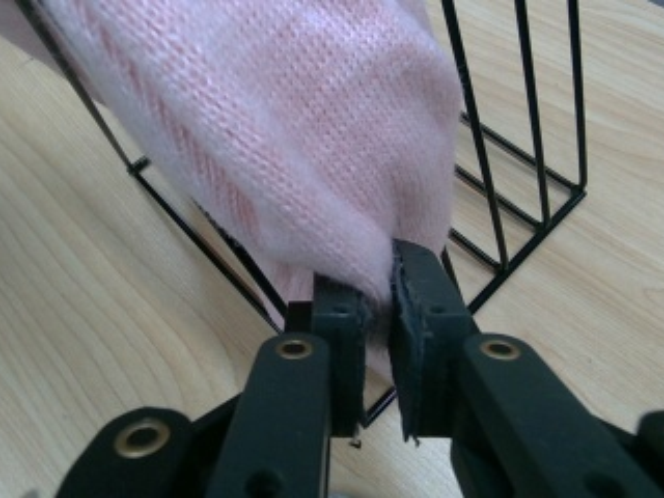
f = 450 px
[INFO] the spot at (621, 386) observed depth: 187 millimetres.
[INFO] direct distance the spot at (208, 272)–the spot at (447, 386): 171 millimetres.
[INFO] farther one between the spot at (447, 386) and the spot at (401, 440): The spot at (401, 440).
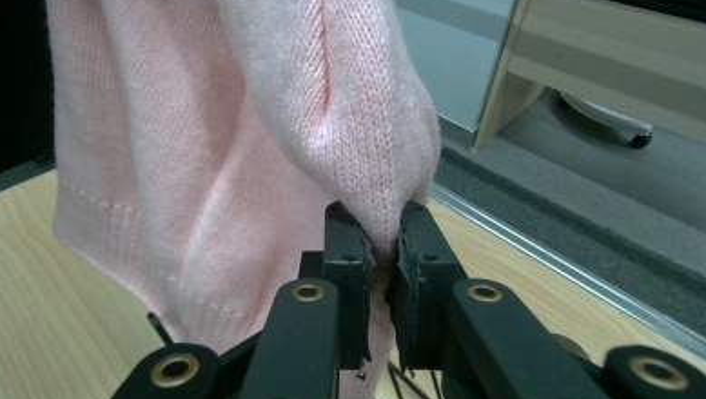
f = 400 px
[INFO] the spot at (73, 340) observed depth: 320 millimetres.
[INFO] direct distance the spot at (37, 62)–the spot at (316, 303): 1480 millimetres.
[INFO] farther one between the spot at (8, 294) and the spot at (316, 303): The spot at (8, 294).
